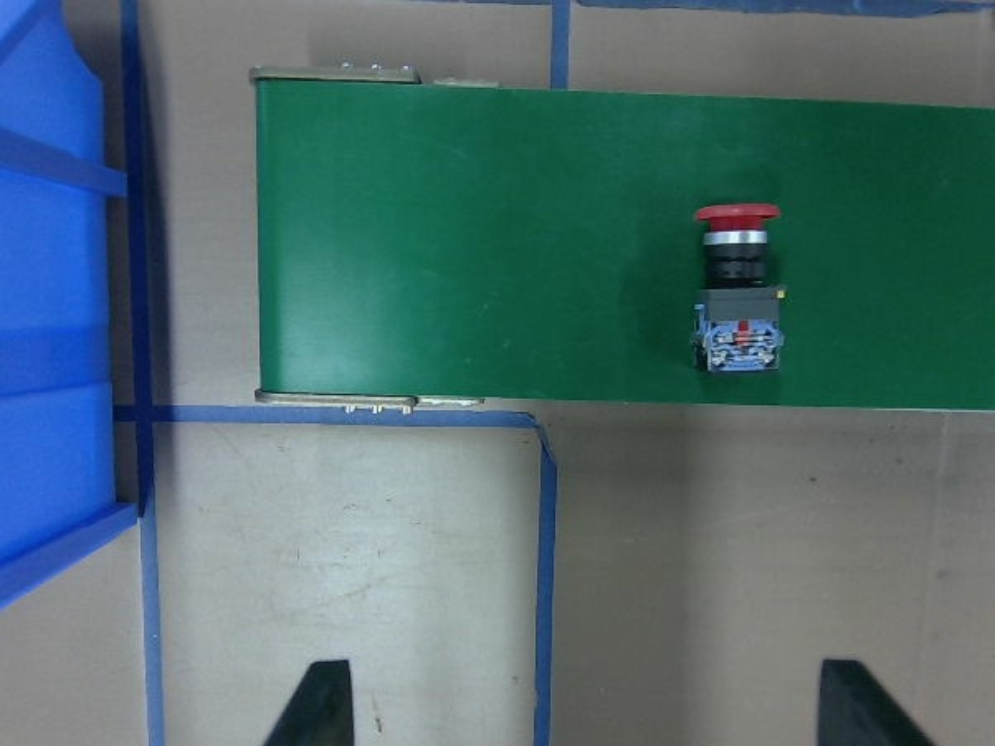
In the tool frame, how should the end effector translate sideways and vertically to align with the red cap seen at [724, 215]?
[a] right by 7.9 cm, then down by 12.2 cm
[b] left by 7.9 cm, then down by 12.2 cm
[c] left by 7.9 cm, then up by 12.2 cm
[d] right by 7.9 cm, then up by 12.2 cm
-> [d] right by 7.9 cm, then up by 12.2 cm
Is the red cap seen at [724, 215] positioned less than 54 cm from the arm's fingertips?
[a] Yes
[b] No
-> [a] Yes
